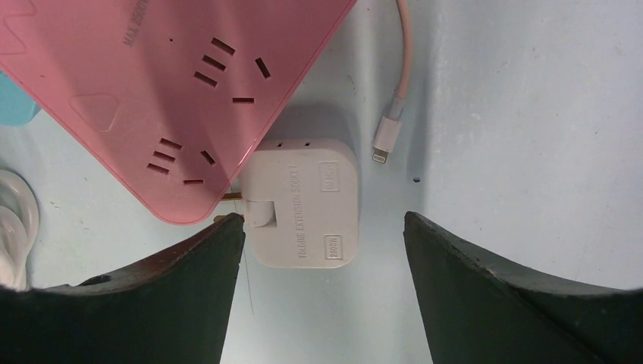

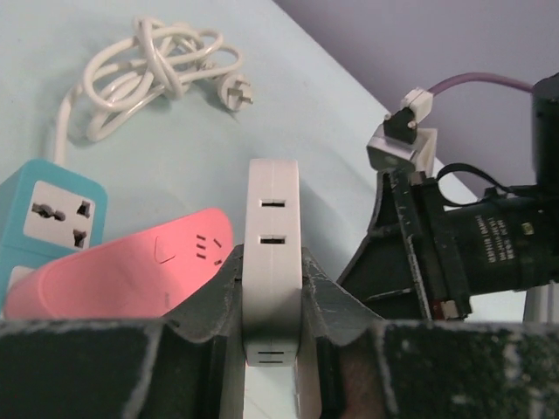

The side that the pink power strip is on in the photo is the left.
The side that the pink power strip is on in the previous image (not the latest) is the left.
